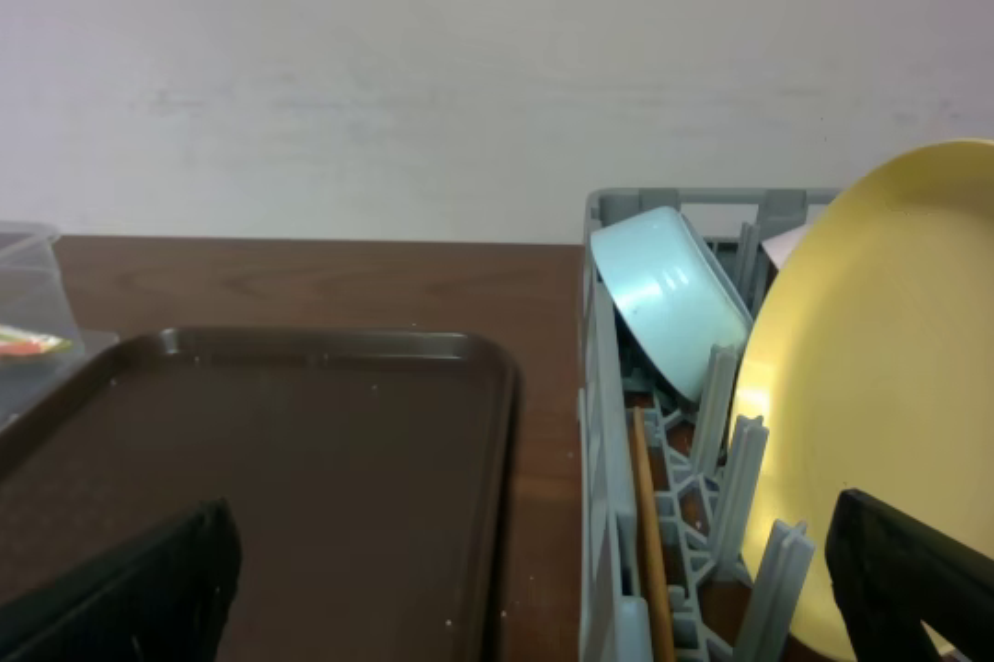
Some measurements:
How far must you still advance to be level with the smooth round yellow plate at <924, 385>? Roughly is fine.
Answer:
13 centimeters.
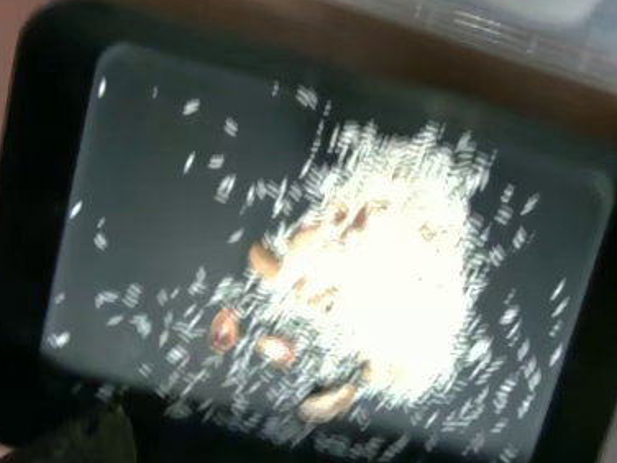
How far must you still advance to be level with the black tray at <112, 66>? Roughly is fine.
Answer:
18 centimeters.
